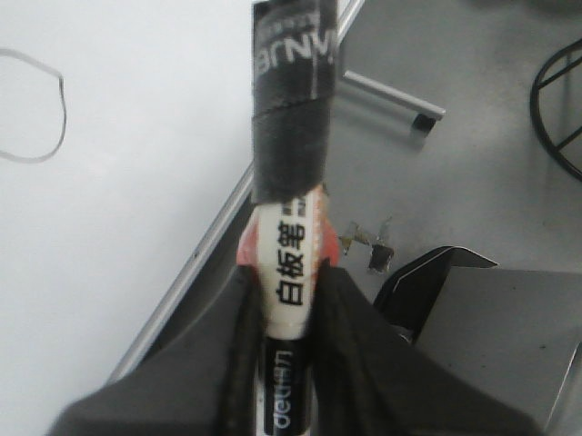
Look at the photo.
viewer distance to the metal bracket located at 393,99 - 1236 mm
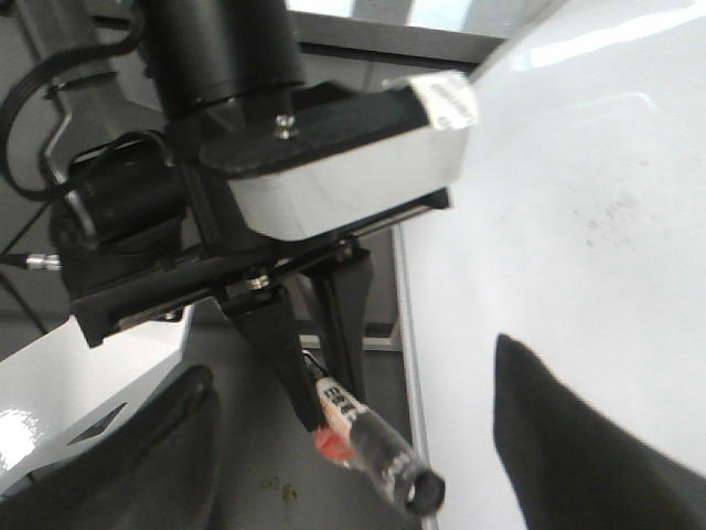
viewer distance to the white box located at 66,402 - 452 mm
